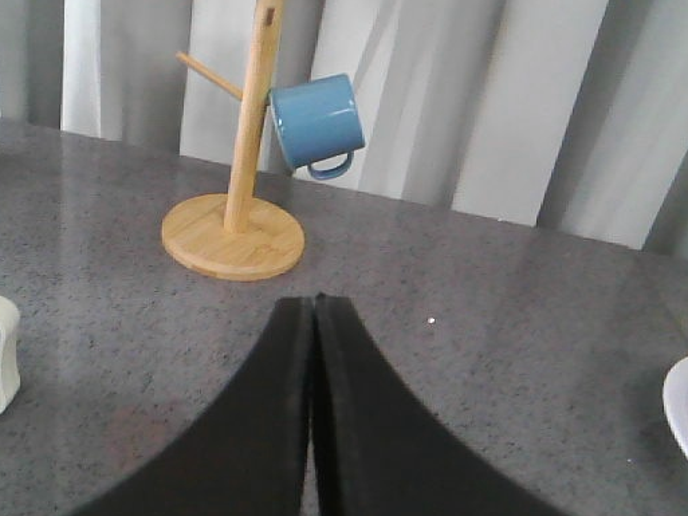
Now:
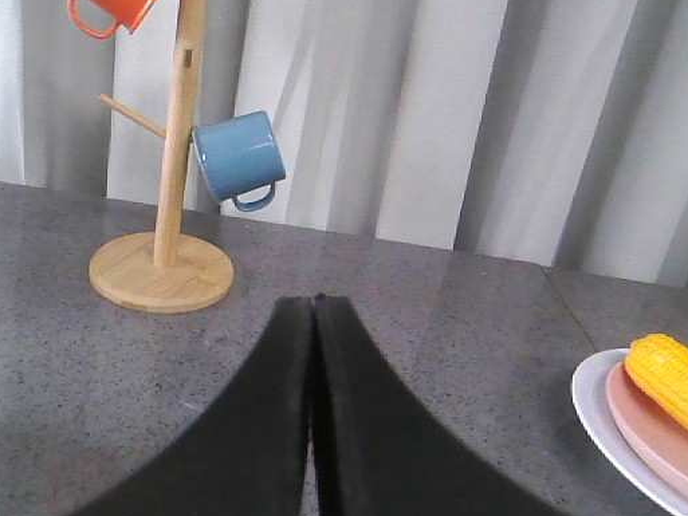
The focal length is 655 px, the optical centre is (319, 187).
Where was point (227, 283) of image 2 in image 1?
[297, 252]
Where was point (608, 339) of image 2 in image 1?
out of view
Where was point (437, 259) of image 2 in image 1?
[518, 236]
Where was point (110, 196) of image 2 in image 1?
[184, 153]
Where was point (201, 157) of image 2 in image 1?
[278, 122]
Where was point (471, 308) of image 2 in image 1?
[553, 293]
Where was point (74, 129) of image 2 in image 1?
[149, 82]
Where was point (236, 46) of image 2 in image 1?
[317, 0]
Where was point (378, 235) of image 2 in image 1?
[456, 207]
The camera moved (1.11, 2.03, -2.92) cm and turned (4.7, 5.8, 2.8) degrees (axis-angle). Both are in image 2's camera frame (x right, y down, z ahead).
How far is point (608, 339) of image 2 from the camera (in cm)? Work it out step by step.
Same point in image 1: out of view, so can't triangulate
Depth ≈ 65.1 cm
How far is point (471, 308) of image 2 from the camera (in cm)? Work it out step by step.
Same point in image 1: (553, 293)
Lens distortion: small
Corrected for the turn = (553, 293) rotated by (-4.7, -5.8, -2.8) degrees = (490, 335)
Shift in y = 335 − 308 = 27 px
Pixels from centre = 335 − 187 = 148 px
Depth = (focal length × move down − pixels from centre × move ahead) ÷ shift = (655 × 2.03 − 148 × (-2.92)) ÷ 27 = (1329.65 − (-432.16)) ÷ 27 = 1761.81 ÷ 27 = 65.3 cm
